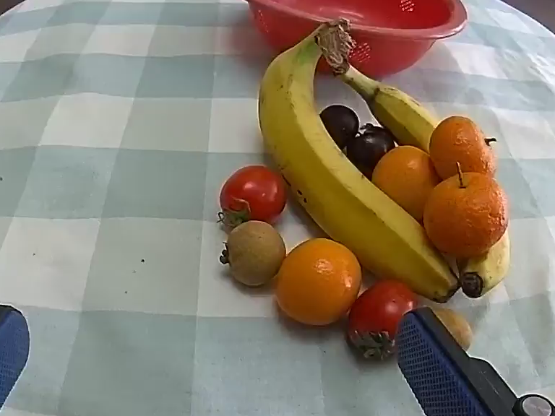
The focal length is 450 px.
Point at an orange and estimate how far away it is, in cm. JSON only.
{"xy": [319, 280], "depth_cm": 18.2}
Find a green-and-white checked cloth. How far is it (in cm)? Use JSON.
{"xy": [53, 175], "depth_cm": 25.4}
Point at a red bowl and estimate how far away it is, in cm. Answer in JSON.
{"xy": [395, 9], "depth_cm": 38.0}
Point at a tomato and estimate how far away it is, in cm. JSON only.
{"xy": [375, 315], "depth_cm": 17.5}
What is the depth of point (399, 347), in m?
0.11
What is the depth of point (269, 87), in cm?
25.7
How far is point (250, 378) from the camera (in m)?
0.17
